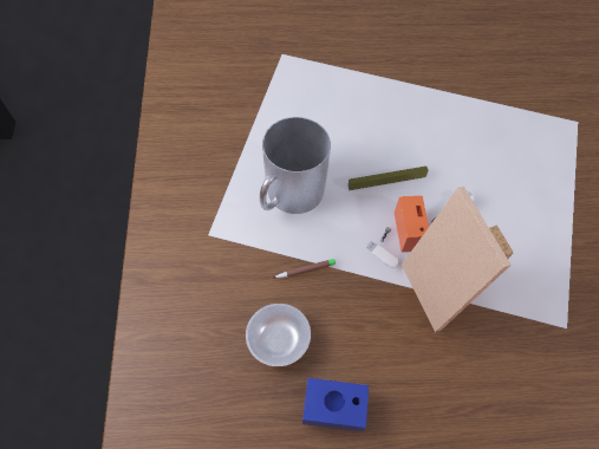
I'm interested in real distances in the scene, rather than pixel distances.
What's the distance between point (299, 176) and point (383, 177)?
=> About 16.6 centimeters
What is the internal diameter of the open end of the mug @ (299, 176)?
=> About 9.0 centimeters
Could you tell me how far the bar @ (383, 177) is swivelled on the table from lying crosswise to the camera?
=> About 12 degrees
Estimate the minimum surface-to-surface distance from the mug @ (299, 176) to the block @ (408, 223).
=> About 10.8 centimeters
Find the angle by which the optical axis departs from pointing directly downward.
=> About 29 degrees
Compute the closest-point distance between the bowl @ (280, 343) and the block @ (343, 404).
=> About 2.7 centimeters
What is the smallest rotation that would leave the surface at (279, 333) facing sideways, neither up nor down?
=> About 90 degrees
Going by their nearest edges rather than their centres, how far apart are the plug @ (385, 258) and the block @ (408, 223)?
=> About 1.4 centimeters
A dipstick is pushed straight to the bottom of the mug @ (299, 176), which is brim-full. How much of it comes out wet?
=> About 11.1 centimeters
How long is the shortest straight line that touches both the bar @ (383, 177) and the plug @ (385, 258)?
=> About 9.4 centimeters
